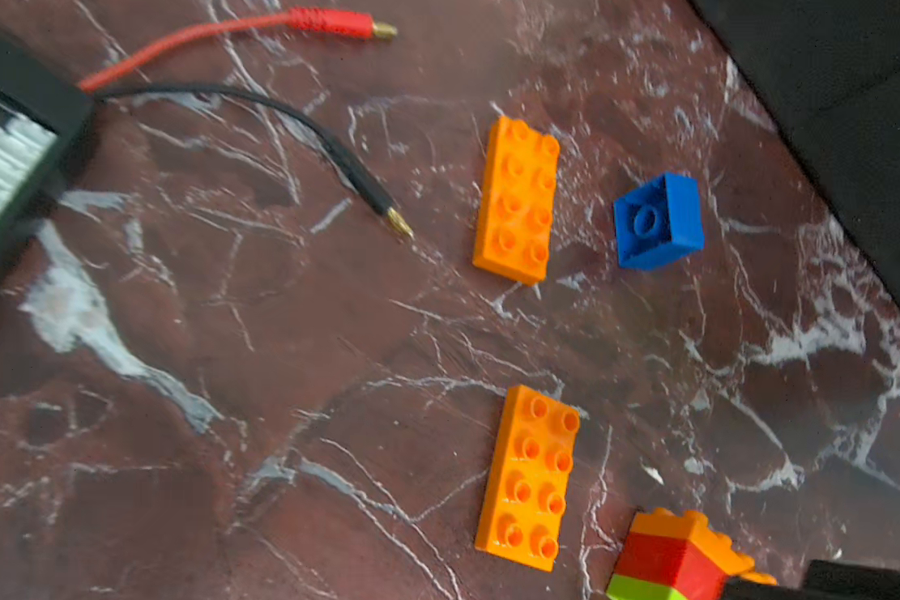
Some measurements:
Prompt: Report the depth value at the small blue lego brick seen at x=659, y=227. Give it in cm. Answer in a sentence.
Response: The z-distance from the camera to the small blue lego brick seen at x=659, y=227 is 25.0 centimeters.

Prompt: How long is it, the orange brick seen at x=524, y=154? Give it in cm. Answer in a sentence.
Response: The estimate for the length of the orange brick seen at x=524, y=154 is 6.4 centimeters.

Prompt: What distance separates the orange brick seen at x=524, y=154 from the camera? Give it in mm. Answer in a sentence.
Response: The distance between the lens and the orange brick seen at x=524, y=154 is 239 millimeters.

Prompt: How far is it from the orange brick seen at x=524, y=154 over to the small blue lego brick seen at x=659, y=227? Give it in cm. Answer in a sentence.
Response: The estimated distance from the small blue lego brick seen at x=659, y=227 to the orange brick seen at x=524, y=154 is 7.1 centimeters.

